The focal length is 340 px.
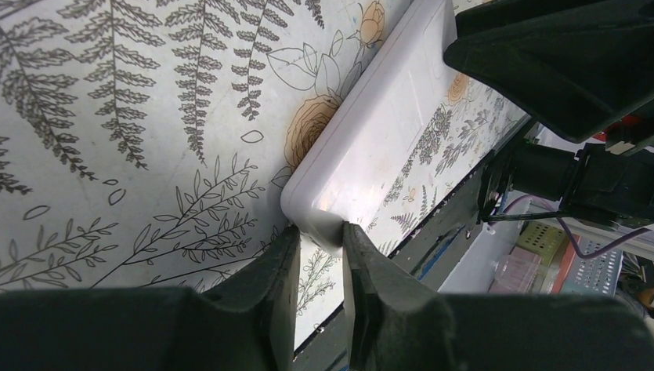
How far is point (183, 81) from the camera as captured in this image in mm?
94

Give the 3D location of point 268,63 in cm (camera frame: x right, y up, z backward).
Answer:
(-2.0, 4.1, -11.4)

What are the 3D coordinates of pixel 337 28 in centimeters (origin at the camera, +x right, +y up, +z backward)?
(0.4, 6.2, -13.3)

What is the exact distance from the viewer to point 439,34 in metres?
0.163

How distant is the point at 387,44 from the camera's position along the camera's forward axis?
0.151 m

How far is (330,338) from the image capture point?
0.212 m

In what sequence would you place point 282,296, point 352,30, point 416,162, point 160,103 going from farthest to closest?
point 416,162 → point 352,30 → point 160,103 → point 282,296

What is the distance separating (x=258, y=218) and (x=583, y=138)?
158 millimetres

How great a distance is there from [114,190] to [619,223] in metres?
0.444

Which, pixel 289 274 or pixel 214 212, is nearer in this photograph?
pixel 289 274

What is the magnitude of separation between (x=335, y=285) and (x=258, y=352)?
146 mm

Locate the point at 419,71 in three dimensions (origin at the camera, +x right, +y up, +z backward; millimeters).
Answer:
(44, 53, -158)

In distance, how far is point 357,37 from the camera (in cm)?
14.4

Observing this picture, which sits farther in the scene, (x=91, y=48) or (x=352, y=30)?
(x=352, y=30)

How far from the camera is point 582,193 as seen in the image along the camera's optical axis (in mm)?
357

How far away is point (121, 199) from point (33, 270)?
0.082 ft

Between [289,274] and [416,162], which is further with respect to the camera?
[416,162]

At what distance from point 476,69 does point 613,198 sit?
0.924 feet

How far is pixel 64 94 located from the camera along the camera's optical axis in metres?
0.075

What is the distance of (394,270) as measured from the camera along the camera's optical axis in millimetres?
91

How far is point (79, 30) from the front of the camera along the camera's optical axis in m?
0.074

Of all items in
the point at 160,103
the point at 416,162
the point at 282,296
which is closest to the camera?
the point at 282,296

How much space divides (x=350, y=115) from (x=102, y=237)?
95 mm
